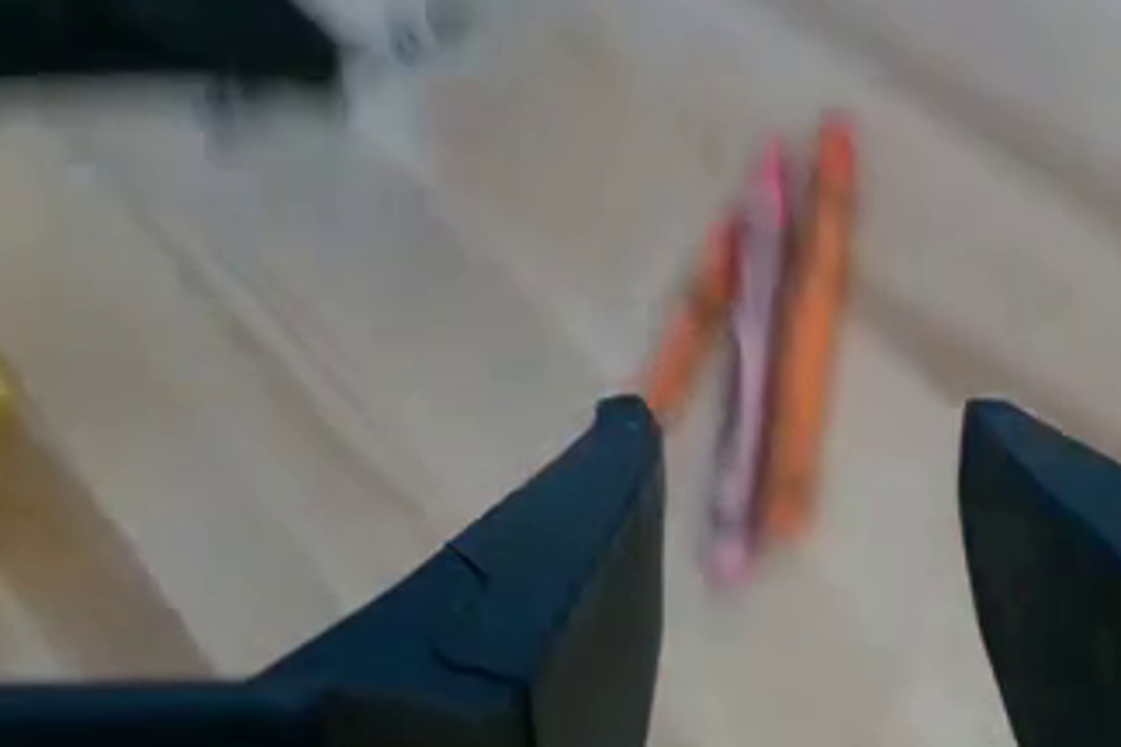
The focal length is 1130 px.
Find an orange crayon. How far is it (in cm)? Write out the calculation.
Pixel: (814, 306)
Endpoints: (779, 542), (841, 114)
Apparent span = √((841 − 779)² + (542 − 114)²) = 432 px
Actual span ≈ 9.1 cm
Depth = focal length × actual span ÷ apparent span = 1130 × 9.1 ÷ 432 = 23.8 cm
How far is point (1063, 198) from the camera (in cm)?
21.9
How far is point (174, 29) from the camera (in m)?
0.246
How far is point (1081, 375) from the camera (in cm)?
21.2
